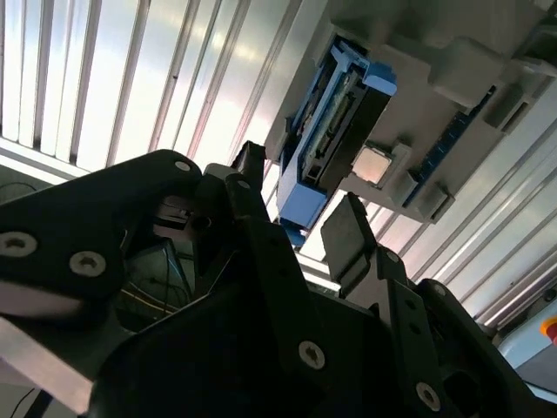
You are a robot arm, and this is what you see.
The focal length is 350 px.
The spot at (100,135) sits 0.37 m from the camera.
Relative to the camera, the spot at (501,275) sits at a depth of 0.44 m.
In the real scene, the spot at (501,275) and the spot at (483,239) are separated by 0.07 m, point to point.
